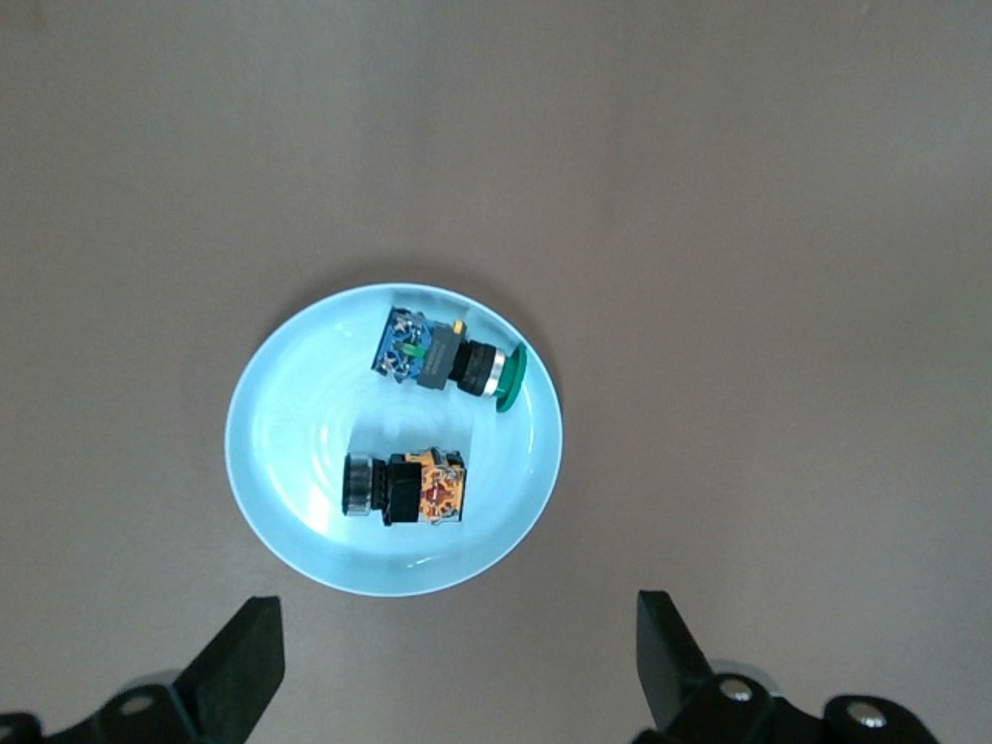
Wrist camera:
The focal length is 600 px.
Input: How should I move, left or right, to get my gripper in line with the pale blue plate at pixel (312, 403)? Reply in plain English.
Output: For alignment with the pale blue plate at pixel (312, 403), the direction of travel is left.
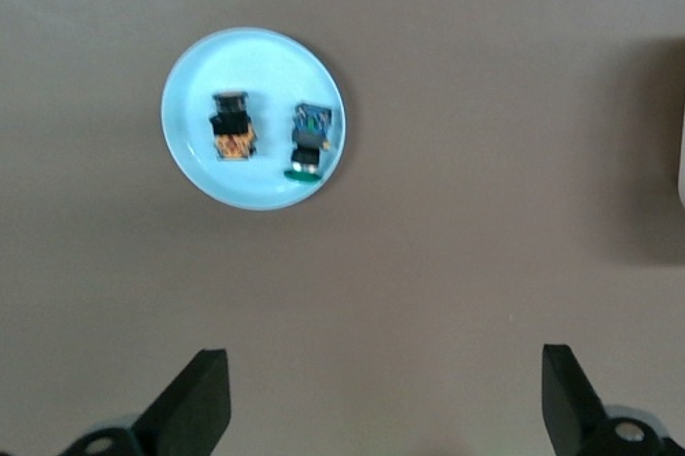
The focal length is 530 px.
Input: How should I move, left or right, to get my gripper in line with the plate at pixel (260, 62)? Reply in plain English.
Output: For alignment with the plate at pixel (260, 62), the direction of travel is left.
